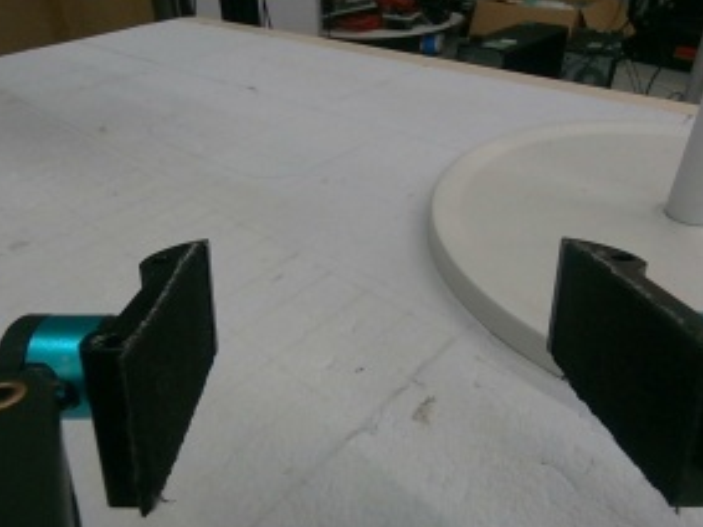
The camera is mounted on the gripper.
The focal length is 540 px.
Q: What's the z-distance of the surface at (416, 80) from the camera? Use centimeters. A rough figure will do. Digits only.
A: 42
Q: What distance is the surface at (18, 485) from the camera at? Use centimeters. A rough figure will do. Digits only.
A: 5
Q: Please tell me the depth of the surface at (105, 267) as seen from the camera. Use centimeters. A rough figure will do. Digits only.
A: 22
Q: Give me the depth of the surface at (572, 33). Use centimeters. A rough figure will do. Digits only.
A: 186
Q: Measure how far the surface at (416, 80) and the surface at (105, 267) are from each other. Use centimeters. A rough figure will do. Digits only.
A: 29
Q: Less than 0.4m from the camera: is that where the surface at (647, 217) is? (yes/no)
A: yes
